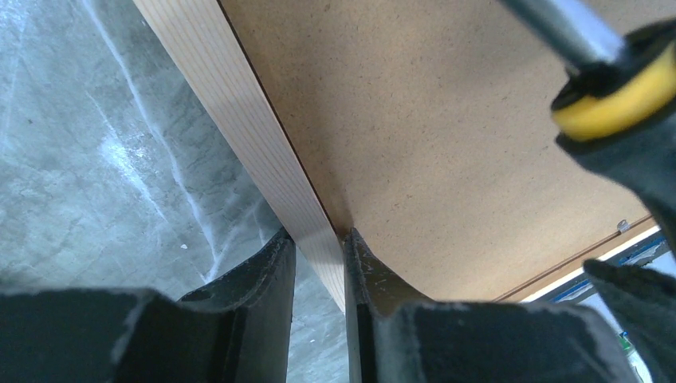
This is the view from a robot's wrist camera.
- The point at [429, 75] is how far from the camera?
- Roughly 11.5 centimetres
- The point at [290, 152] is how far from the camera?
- Roughly 11.2 centimetres
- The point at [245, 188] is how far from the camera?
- Roughly 12.7 centimetres
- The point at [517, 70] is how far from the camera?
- Roughly 12.6 centimetres
